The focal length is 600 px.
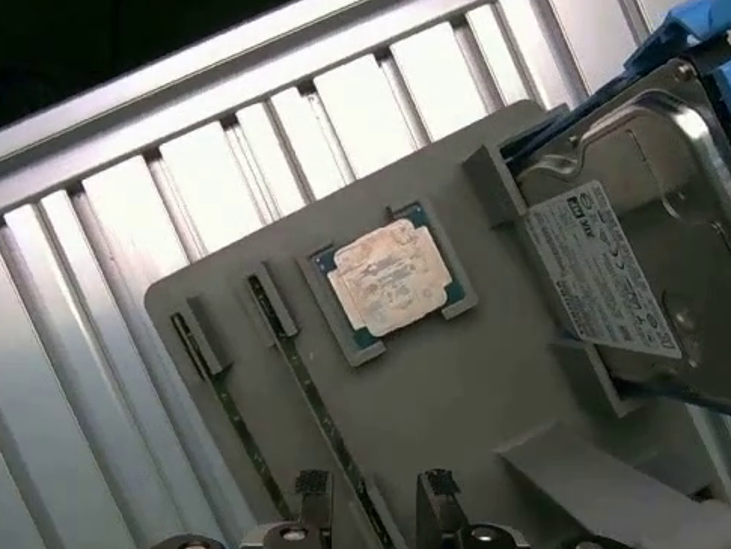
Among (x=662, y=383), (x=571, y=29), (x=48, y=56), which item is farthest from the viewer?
(x=48, y=56)

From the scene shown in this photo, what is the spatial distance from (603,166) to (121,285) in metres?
0.215

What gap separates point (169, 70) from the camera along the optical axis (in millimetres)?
281

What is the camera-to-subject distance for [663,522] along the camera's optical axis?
15.6cm

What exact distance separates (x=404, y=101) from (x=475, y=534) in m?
0.225

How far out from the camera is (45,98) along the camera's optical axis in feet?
3.453

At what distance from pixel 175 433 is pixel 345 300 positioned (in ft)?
0.343

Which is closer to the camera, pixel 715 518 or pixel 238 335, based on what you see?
pixel 715 518

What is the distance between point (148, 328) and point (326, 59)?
0.153 meters

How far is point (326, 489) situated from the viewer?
0.131 metres

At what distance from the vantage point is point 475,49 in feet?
0.961

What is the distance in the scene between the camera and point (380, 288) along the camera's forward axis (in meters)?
0.261

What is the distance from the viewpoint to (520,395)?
10.93 inches

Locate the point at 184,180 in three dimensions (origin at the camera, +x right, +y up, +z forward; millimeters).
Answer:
(-86, 44, 280)

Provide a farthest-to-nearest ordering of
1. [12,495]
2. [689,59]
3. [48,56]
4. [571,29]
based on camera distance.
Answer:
[48,56] > [571,29] > [12,495] > [689,59]

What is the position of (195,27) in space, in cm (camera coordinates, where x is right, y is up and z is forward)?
(-30.6, 44.1, 107.2)

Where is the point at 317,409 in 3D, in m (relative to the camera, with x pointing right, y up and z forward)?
(-0.022, -0.060, 0.262)

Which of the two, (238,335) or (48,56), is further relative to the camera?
(48,56)

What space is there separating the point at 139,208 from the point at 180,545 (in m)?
0.211

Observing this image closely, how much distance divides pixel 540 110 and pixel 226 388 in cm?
19.6

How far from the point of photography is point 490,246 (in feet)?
0.916

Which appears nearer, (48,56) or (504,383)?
(504,383)

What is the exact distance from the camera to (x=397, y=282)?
0.859 feet
